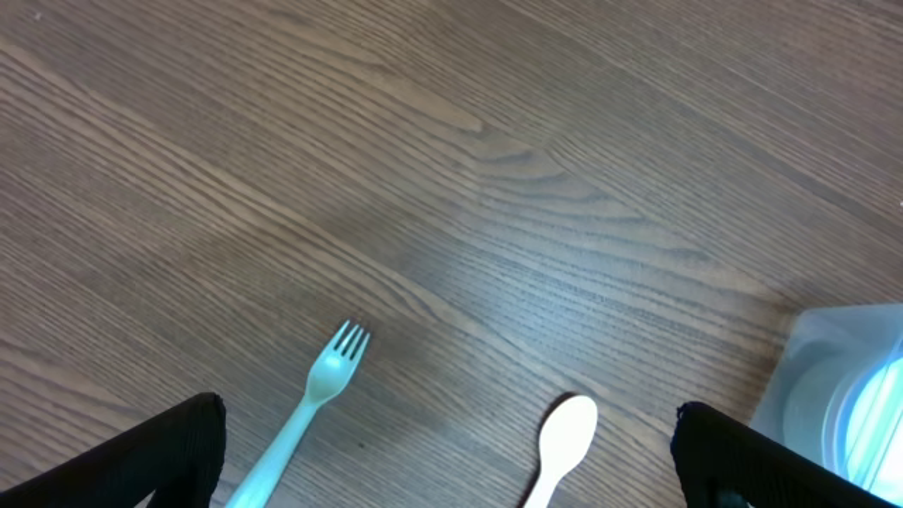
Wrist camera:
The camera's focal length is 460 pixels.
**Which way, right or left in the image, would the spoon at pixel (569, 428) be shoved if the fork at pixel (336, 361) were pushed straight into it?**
Right.

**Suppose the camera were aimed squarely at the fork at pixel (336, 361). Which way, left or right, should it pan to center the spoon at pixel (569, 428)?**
Right.

